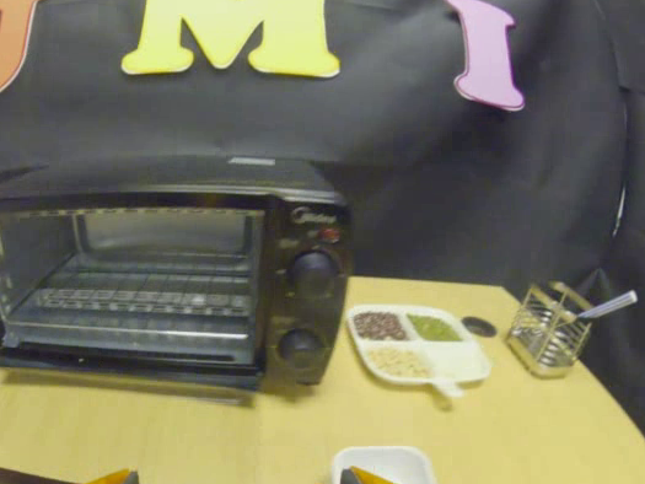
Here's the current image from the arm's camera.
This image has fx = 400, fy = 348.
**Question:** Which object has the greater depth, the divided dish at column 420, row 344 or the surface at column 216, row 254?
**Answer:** The surface at column 216, row 254

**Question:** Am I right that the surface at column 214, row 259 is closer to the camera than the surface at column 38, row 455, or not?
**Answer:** No

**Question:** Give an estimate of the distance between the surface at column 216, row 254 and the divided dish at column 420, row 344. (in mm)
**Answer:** 293 mm

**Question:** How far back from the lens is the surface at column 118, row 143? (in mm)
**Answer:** 557 mm

